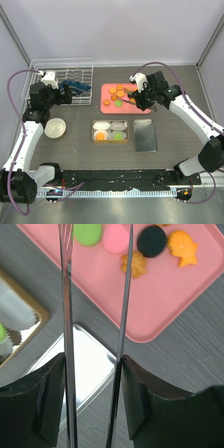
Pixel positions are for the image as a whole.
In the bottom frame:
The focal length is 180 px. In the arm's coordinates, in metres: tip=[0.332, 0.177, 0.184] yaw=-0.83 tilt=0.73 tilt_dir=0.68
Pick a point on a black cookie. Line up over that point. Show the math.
Black cookie: pixel (151, 240)
Spot straight below the gripper: (89, 332)
Offset right in the picture ≈ 0.093 m
Offset up in the picture ≈ 0.146 m
Picture right, in the arm's axes = (cos(yaw), sin(yaw)) = (cos(-0.83), sin(-0.83)) = (0.675, -0.738)
Picture up, in the arm's axes = (-sin(yaw), cos(yaw)) = (0.738, 0.675)
Move = offset right * picture right + offset up * picture up = 0.093 * (0.675, -0.738) + 0.146 * (0.738, 0.675) = (0.171, 0.030) m
Goal = tip + move = (0.332, 0.177) + (0.171, 0.030) = (0.503, 0.207) m
Distance to move = sqrt(0.171^2 + 0.030^2) = 0.174 m
Lined up before the move (within 0.02 m)? 0.174 >= 0.02, so no
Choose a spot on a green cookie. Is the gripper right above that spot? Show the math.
Green cookie: pixel (87, 232)
Spot straight below the gripper: (89, 332)
Offset right in the picture ≈ -0.005 m
Offset up in the picture ≈ 0.156 m
Picture right, in the arm's axes = (cos(yaw), sin(yaw)) = (cos(-0.83), sin(-0.83)) = (0.675, -0.738)
Picture up, in the arm's axes = (-sin(yaw), cos(yaw)) = (0.738, 0.675)
Move = offset right * picture right + offset up * picture up = -0.005 * (0.675, -0.738) + 0.156 * (0.738, 0.675) = (0.112, 0.109) m
Goal = tip + move = (0.332, 0.177) + (0.112, 0.109) = (0.444, 0.286) m
Distance to move = sqrt(0.112^2 + 0.109^2) = 0.156 m
Lined up (within 0.02 m)? 0.156 >= 0.02, so no
